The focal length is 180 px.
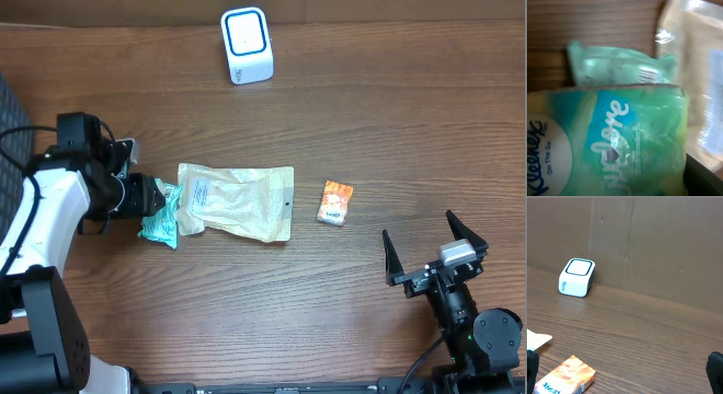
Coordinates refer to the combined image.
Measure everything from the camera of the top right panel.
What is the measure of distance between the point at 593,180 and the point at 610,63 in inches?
3.11

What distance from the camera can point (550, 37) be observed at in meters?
0.120

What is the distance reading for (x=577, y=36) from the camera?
12.6 centimetres

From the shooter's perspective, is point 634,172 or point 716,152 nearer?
point 634,172

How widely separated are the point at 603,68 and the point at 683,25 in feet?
0.233

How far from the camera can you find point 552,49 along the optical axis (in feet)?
0.401

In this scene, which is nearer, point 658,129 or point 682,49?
point 658,129

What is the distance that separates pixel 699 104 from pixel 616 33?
0.081 meters

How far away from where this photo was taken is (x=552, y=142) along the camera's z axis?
5.8cm

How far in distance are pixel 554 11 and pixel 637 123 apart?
102mm

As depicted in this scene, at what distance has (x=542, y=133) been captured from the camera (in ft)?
0.190

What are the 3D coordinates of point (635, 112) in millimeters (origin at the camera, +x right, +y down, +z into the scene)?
(4, 5, 64)

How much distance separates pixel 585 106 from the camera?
6.1 centimetres

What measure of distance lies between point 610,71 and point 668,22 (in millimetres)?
61

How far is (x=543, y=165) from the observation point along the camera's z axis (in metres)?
0.058

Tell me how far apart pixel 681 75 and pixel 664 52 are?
0.023 m

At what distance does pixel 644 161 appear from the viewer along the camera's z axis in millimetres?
65

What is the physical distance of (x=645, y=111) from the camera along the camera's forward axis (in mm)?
65

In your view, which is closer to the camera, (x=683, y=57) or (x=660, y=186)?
(x=660, y=186)

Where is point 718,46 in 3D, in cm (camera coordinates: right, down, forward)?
(6.7, -3.8, 14.0)

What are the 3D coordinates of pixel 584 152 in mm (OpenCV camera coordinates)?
(-14, 19, 60)
